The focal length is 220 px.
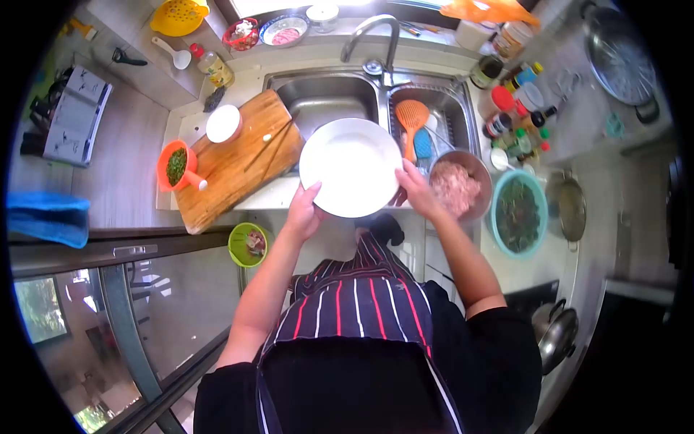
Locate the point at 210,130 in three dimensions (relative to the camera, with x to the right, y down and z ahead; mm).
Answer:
(-442, -272, 592)

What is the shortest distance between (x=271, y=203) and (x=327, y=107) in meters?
0.462

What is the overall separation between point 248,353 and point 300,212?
0.263 m

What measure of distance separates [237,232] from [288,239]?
1021 millimetres

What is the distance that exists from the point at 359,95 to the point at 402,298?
2.550 ft

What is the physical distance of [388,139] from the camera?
0.426 metres

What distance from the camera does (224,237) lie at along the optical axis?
1211 mm

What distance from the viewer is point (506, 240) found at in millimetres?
576

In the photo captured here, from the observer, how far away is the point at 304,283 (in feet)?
1.926

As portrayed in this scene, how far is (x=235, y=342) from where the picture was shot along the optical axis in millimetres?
285

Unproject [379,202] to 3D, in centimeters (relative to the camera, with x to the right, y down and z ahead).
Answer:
(6.4, -2.1, 42.3)

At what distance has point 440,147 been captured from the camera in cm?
80.1

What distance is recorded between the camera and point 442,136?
2.645 ft

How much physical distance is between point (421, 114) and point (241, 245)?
3.971ft

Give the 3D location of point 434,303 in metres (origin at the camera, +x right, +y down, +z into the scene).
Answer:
(0.119, 0.121, 0.264)

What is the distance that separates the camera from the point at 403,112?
745 millimetres

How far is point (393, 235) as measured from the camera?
1.426m

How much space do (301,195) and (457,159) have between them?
542mm
